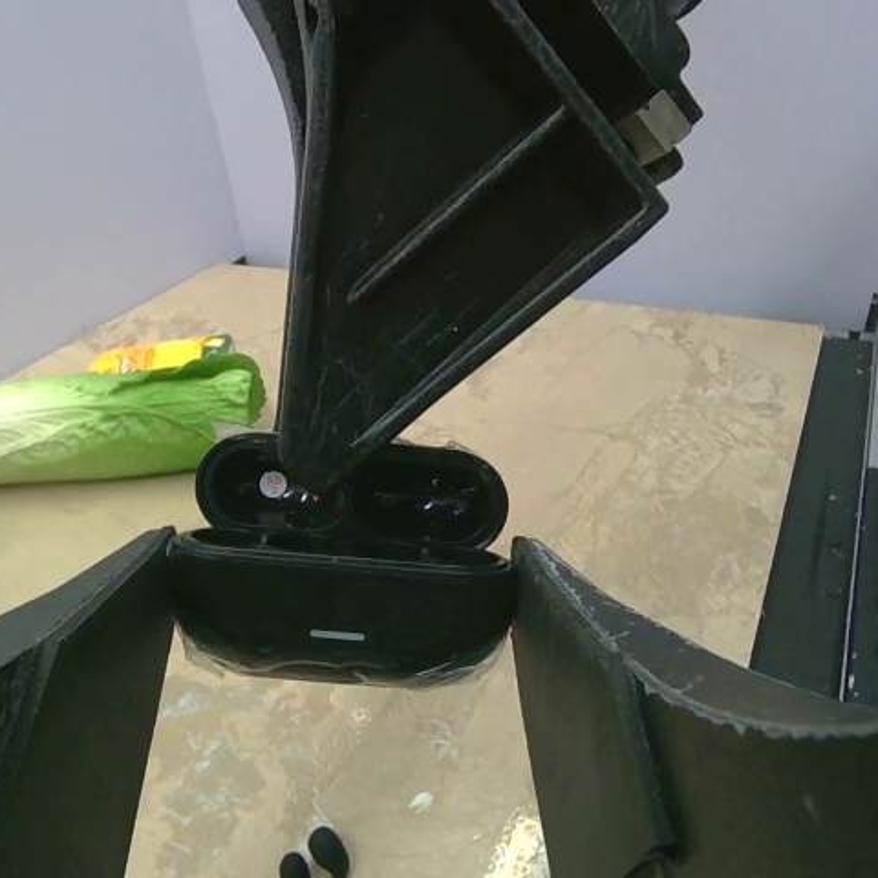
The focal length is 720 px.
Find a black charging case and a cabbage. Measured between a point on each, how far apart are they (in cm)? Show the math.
Black charging case: pixel (364, 580), depth ~ 12.7 cm
Cabbage: pixel (72, 428), depth ~ 49.6 cm
Difference across the image ~ 21.7 cm
Depth difference = 49.6 - 12.7 = 36.9 cm
Total distance = sqrt(difference across the image**2 + depth difference**2) = sqrt(21.7**2 + 36.9**2) = 42.8 cm
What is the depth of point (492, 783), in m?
0.304
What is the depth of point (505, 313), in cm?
12.9
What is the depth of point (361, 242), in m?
0.125
